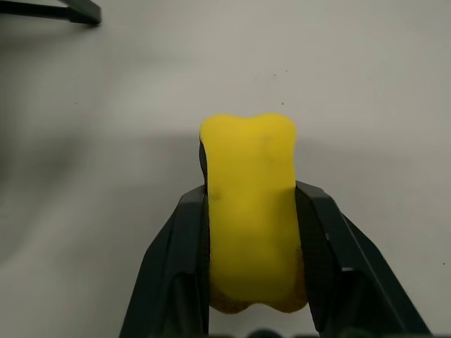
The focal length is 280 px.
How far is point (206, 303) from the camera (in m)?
0.069
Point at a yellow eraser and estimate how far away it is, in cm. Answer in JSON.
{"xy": [251, 211], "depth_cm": 8.5}
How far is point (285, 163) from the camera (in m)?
0.096
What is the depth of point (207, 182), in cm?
9.0
